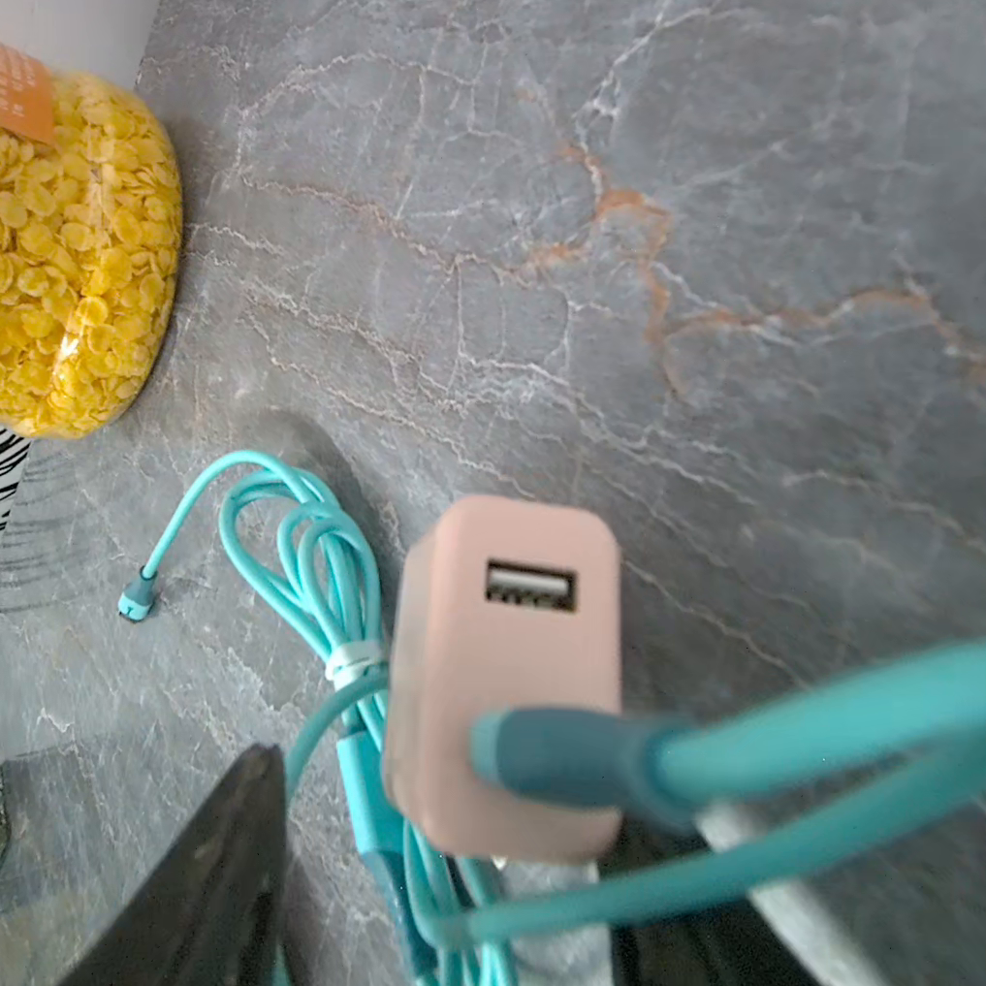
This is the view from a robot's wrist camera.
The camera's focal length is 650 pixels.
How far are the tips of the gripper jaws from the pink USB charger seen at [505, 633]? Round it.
approx 0.03 meters
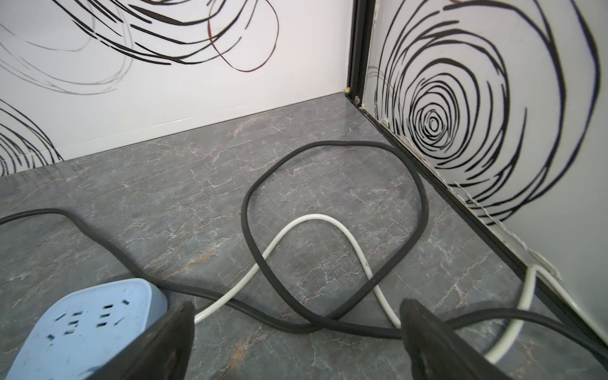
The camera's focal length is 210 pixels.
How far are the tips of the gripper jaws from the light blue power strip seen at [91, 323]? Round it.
approx 0.19 meters
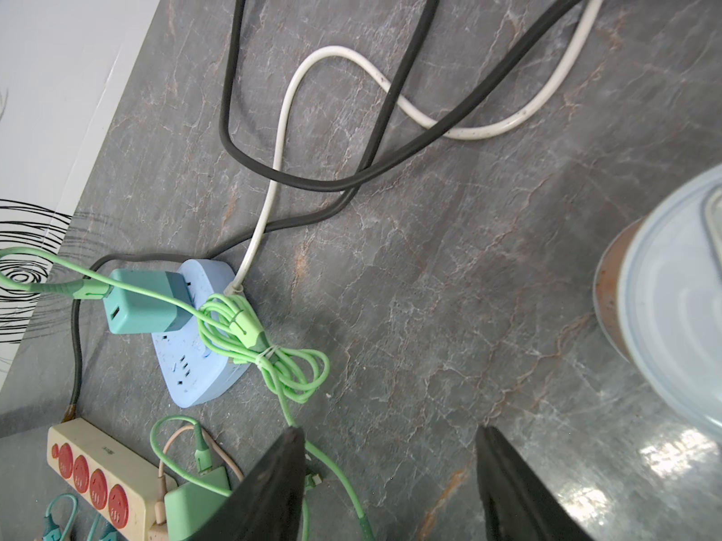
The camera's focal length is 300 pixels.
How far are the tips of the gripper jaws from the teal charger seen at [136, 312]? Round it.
approx 0.21 meters
